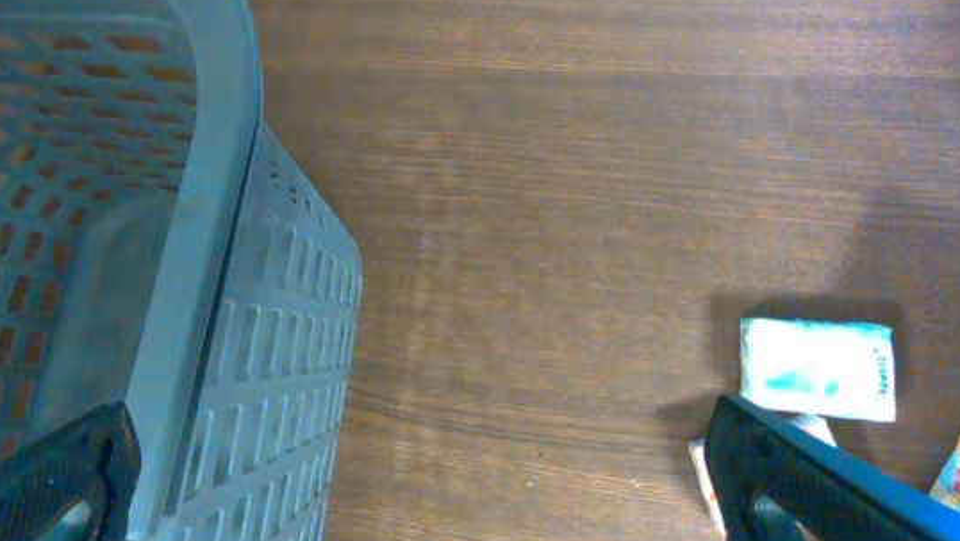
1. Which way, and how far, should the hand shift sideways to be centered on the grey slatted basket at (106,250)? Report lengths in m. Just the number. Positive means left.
0.253
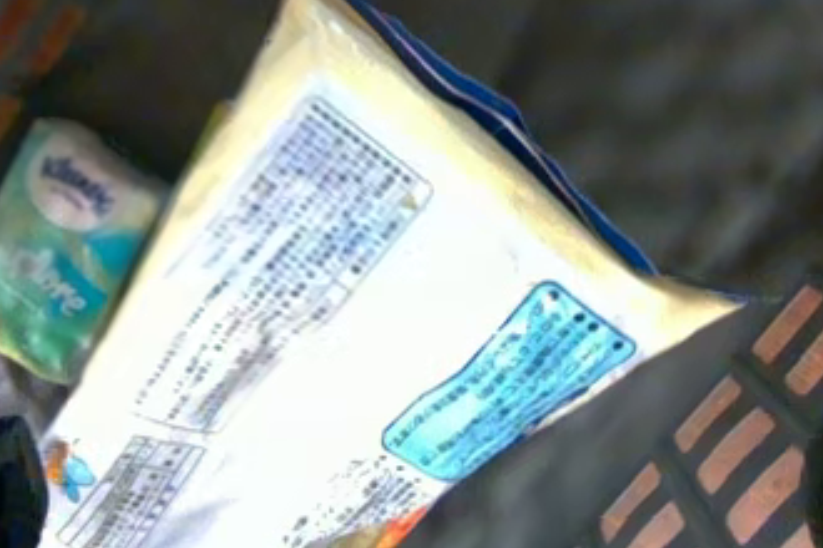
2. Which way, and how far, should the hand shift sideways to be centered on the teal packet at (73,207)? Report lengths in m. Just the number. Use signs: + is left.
0.113
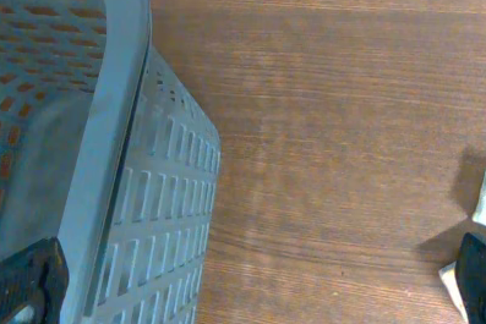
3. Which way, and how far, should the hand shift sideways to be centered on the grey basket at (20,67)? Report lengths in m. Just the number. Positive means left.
0.236
